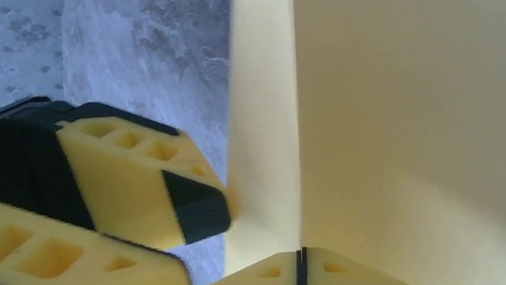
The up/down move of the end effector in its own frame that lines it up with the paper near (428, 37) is 0.05 metres up.
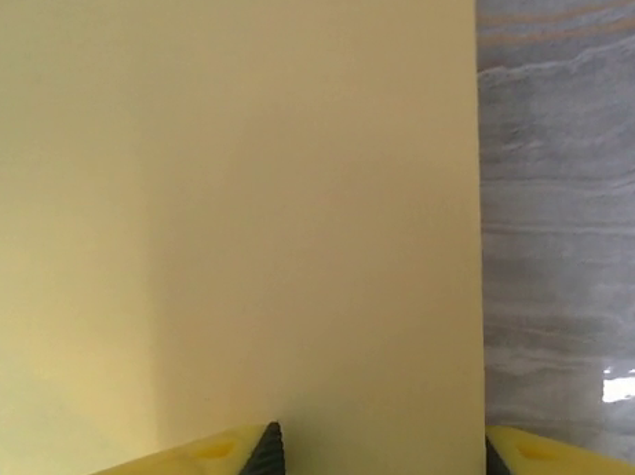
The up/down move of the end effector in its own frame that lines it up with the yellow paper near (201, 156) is 0.05 metres up.
